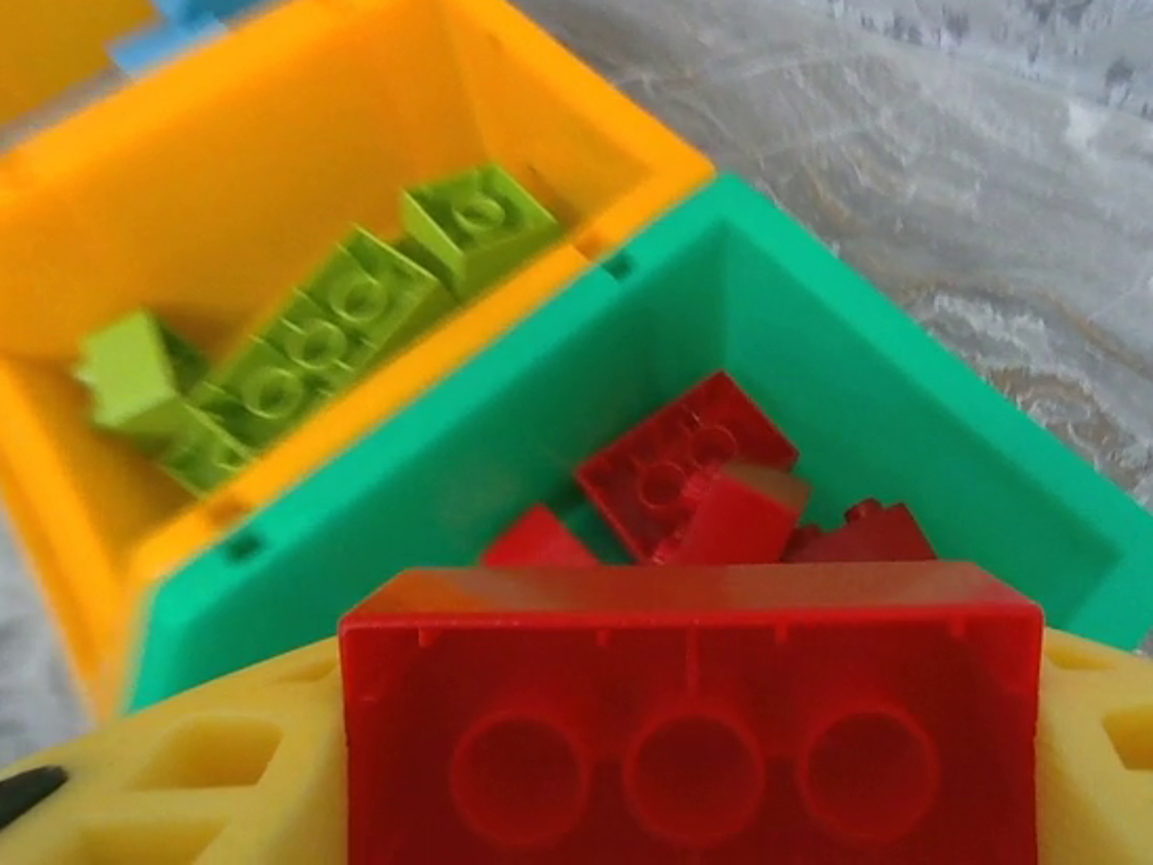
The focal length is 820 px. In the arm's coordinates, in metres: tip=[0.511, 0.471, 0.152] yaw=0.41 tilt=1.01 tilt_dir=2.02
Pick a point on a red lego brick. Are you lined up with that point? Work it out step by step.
Red lego brick: at (769, 712)
Going straight down, the gripper lands at: (685, 671)
Offset right in the picture ≈ 0.008 m
Offset up in the picture ≈ -0.009 m
Picture right, in the arm's axes = (cos(yaw), sin(yaw)) = (cos(0.41), sin(0.41)) = (0.917, 0.399)
Picture up, in the arm's axes = (-sin(yaw), cos(yaw)) = (-0.399, 0.917)
Move = offset right * picture right + offset up * picture up = 0.008 * (0.917, 0.399) + (-0.009) * (-0.399, 0.917) = (0.011, -0.005) m
New position = tip + move = (0.511, 0.471) + (0.011, -0.005) = (0.522, 0.466) m
Length of the move = sqrt(0.011^2 + (-0.005)^2) = 0.012 m
Lined up (within 0.02 m)? 0.012 < 0.02, so yes
